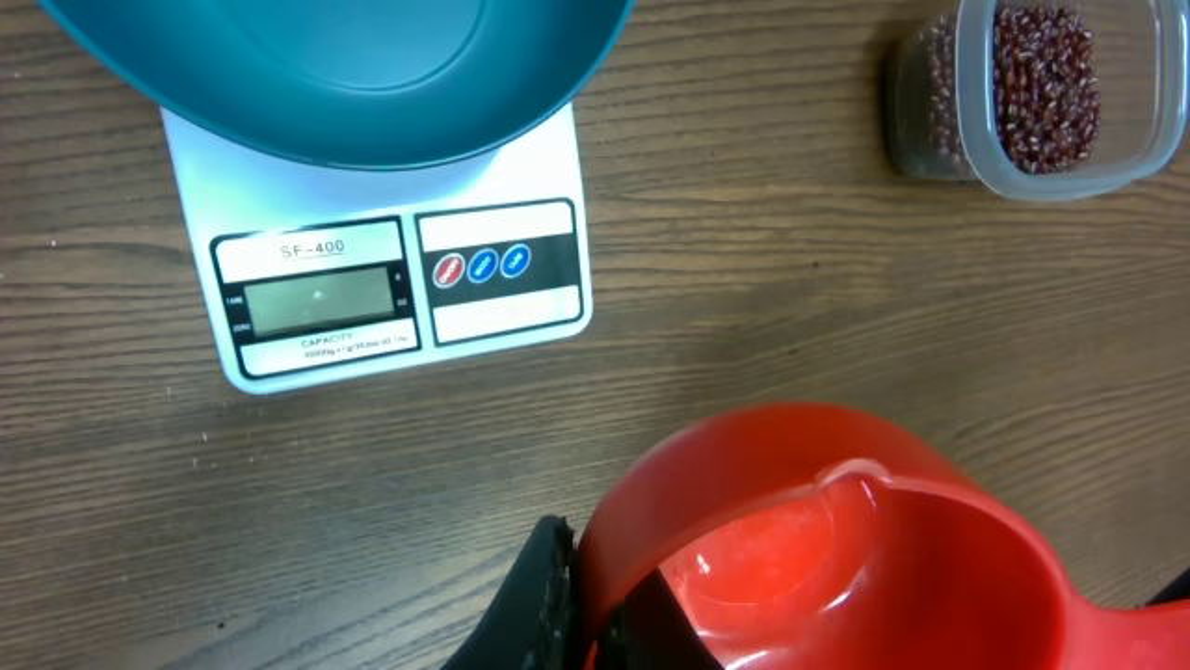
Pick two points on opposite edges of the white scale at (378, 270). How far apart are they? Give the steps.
Physical size ≈ 15.0 cm
Edge pixels: (194, 255), (583, 206)
Apparent size = sqrt((583 - 194)^2 + (255 - 206)^2) = 392 px
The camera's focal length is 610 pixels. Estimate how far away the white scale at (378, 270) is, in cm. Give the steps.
Depth = focal length * physical size / apparent size = 610 * 15.0 / 392 = 23.3 cm
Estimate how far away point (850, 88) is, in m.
0.34
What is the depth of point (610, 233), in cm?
29.5
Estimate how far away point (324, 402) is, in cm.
25.6
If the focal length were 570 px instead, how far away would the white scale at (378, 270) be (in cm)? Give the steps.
Depth = focal length * physical size / apparent size = 570 * 15.0 / 392 = 21.8 cm
